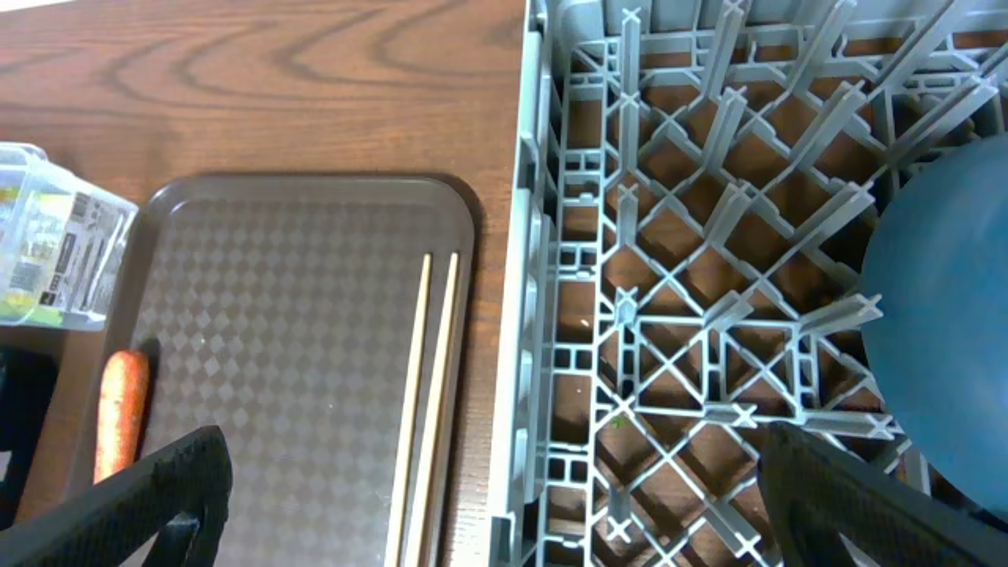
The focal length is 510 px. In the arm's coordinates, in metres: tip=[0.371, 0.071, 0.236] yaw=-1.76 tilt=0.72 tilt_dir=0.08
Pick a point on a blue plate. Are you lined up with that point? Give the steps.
Blue plate: pixel (945, 300)
Where the gripper would land if lowered vertically: (586, 435)
Offset right in the picture ~ 0.162 m
Offset up in the picture ~ 0.059 m
Picture right, in the arm's axes = (cos(yaw), sin(yaw)) = (cos(-1.76), sin(-1.76)) = (-0.188, -0.982)
Picture up, in the arm's axes = (-sin(yaw), cos(yaw)) = (0.982, -0.188)
Move = offset right * picture right + offset up * picture up = 0.162 * (-0.188, -0.982) + 0.059 * (0.982, -0.188) = (0.027, -0.170) m
Target = tip + move = (0.371, 0.071) + (0.027, -0.170) = (0.398, -0.099) m
Distance to move = sqrt(0.027**2 + (-0.170)**2) = 0.172 m
Lined up (within 0.02 m)? 0.172 >= 0.02, so no
